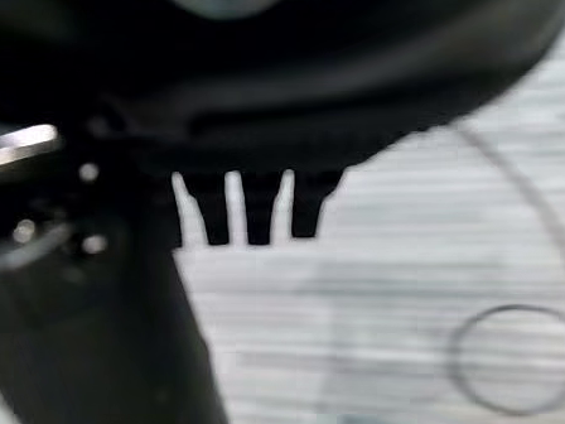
- pixel 28,22 depth: 4 centimeters
- pixel 102,399 distance to camera: 5 centimeters
- camera range to pixel 414,41: 5 centimeters
- lens-to-pixel 148,390 distance: 6 centimeters
- pixel 344,143 / pixel 312,168 distance: 1 centimeter
- pixel 148,390 distance from pixel 429,35: 6 centimeters
- nearer item, pixel 429,35 vs pixel 312,168: pixel 429,35
